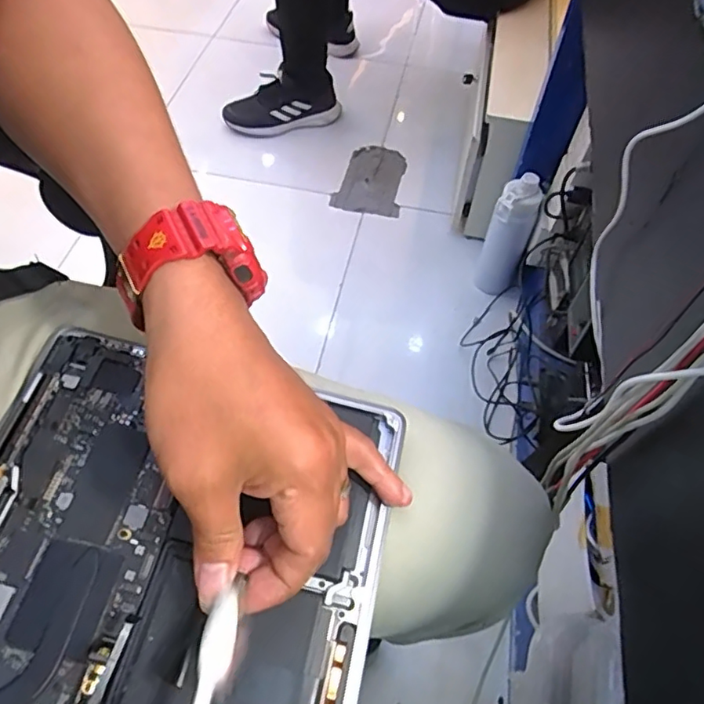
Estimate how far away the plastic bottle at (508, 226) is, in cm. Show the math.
Edge pixels: (529, 172), (488, 294)
Real size ~ 26.0 cm
Size in pixels = sqrt((529 - 488)**2 + (294 - 172)**2) = 129 px
Focal length ~ 550 px
Distance from the camera = focal length * real size / size in pixels = 550 * 26.0 / 129 = 110.9 cm
